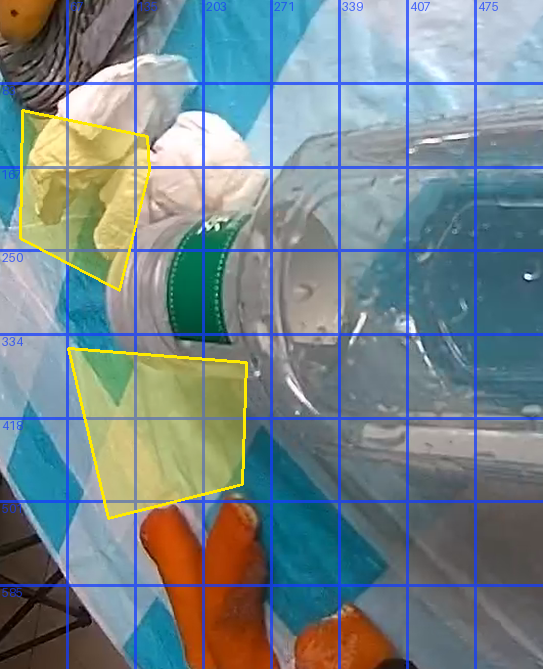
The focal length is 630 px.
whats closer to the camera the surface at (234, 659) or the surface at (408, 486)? the surface at (408, 486)
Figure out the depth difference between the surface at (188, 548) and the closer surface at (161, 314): 2.5 inches
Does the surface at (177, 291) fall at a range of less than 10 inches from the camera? yes
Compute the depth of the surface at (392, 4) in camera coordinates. 5.5 inches
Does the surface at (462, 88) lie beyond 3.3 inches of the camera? yes
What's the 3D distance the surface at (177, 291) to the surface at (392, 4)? 3.5 inches
